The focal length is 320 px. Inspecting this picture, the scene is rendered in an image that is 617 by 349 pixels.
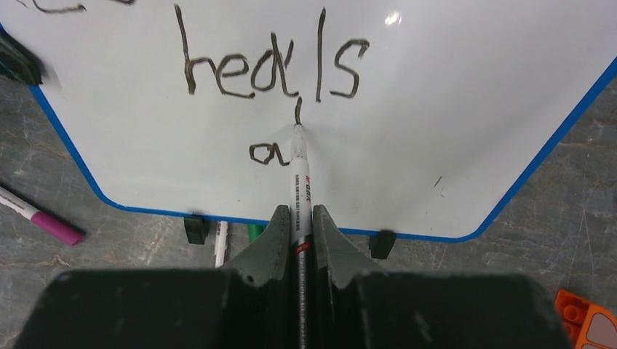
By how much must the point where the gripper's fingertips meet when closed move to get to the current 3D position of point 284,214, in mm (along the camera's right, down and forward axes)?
(-8, -2, -23)

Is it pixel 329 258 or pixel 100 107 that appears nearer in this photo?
pixel 329 258

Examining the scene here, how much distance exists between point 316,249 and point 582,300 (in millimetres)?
302

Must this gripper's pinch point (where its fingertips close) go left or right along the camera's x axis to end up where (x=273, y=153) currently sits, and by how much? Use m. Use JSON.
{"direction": "left", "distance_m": 0.020}

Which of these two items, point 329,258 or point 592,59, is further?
point 592,59

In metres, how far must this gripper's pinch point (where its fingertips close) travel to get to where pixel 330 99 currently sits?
0.06

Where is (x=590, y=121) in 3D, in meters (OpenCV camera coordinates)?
(0.260, -0.050, 0.285)

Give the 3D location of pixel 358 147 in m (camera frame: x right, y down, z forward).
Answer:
(0.031, -0.017, 0.189)

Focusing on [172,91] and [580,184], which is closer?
[172,91]

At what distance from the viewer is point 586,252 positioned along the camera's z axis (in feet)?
0.94

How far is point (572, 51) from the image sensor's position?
138 mm

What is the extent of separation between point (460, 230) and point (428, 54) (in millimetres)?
155

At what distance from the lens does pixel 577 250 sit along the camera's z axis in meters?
0.29

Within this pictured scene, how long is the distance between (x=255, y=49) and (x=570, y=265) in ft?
1.10

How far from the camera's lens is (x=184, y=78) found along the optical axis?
0.526 feet

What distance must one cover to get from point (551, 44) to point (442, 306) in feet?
0.52

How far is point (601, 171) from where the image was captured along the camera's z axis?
0.29m

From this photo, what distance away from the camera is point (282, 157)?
0.20m

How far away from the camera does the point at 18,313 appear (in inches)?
10.62

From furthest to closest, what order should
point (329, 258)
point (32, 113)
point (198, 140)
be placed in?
point (32, 113), point (198, 140), point (329, 258)

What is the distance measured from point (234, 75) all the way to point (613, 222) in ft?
1.18

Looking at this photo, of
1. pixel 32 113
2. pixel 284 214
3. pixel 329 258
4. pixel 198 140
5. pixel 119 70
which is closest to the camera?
pixel 329 258

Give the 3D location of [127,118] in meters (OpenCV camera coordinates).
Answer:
(-0.105, -0.034, 0.182)

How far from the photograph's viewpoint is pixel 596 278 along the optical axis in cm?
28.9

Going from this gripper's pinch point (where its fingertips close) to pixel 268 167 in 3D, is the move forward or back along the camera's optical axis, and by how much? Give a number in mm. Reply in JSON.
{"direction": "forward", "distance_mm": 57}

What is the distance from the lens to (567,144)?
284 millimetres

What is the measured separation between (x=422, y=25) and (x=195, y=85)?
113 millimetres
